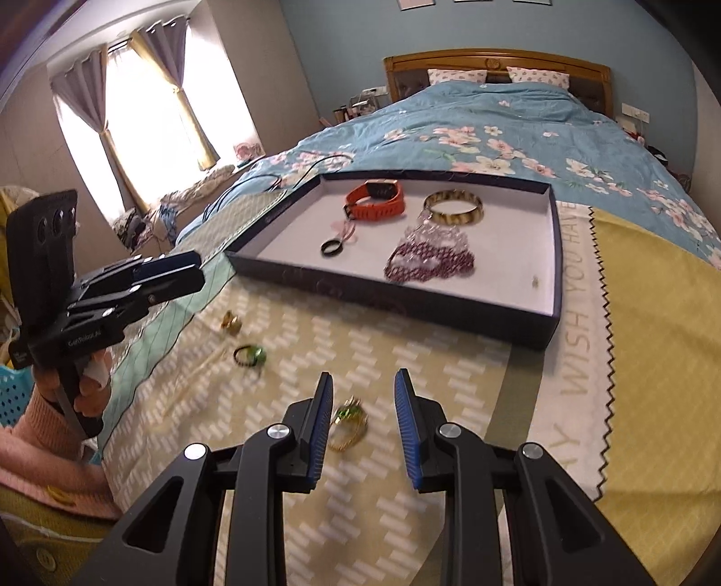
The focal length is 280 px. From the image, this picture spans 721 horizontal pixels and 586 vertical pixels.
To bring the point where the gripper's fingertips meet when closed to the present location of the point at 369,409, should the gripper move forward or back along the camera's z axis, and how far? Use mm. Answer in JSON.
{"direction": "forward", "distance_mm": 19}

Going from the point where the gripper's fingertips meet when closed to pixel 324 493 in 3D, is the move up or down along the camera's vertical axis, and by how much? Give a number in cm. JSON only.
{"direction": "down", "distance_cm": 5.7}

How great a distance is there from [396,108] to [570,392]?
1701 millimetres

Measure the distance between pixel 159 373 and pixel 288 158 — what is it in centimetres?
103.6

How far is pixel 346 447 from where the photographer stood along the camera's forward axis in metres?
0.135

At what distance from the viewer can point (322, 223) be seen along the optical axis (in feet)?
0.999

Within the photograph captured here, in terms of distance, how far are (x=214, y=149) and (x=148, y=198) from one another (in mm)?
736

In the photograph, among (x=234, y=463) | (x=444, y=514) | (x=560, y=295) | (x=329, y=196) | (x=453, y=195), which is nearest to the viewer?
(x=234, y=463)

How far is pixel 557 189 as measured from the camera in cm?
38.2

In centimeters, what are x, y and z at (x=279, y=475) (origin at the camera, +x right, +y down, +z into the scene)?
(-2.3, 4.5, 6.4)

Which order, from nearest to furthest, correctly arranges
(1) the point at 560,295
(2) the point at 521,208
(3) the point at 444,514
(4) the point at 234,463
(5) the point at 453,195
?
(4) the point at 234,463 → (3) the point at 444,514 → (1) the point at 560,295 → (2) the point at 521,208 → (5) the point at 453,195

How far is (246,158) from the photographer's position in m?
2.135

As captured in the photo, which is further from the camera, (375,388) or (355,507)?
(375,388)

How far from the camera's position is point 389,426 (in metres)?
0.139

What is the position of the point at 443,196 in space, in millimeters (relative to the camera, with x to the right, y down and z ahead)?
(90, -127, 277)

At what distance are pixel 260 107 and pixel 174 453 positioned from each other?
268.9 centimetres

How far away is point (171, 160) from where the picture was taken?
67.29 inches

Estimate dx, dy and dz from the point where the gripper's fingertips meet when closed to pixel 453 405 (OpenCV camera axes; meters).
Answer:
(0.048, 0.014, 0.008)

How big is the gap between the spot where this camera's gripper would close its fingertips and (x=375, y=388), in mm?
29

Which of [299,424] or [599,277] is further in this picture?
[599,277]

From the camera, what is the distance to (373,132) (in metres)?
0.924

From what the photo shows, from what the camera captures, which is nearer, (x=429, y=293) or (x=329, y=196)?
(x=429, y=293)

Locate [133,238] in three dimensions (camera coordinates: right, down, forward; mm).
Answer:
(-1660, -536, 1449)

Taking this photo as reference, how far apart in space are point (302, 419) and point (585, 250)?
10.02 inches

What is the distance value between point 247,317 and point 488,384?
0.642 ft

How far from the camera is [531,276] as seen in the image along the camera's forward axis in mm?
180

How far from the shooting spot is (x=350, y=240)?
26.3 cm
